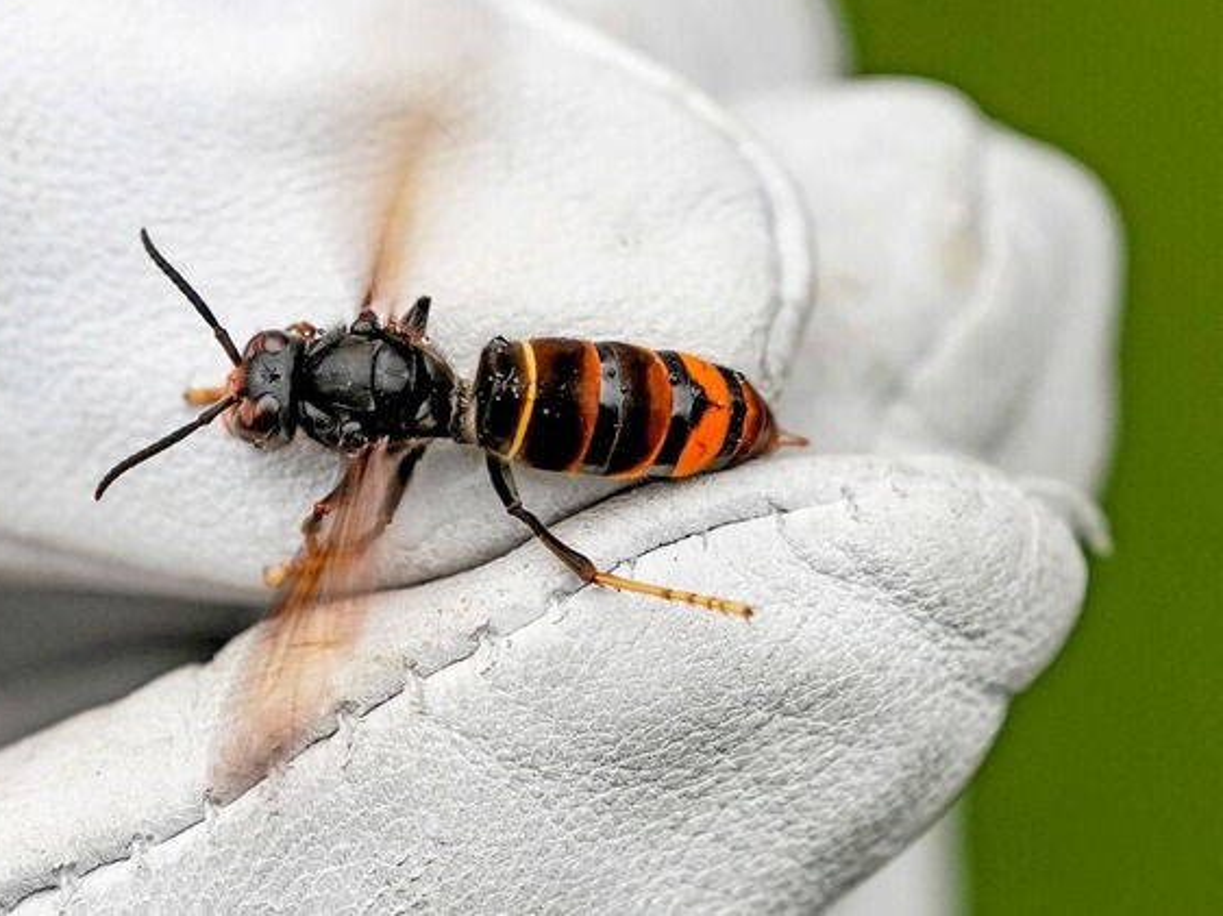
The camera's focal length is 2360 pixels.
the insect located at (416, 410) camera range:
4.1 inches
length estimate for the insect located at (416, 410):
1.1 inches
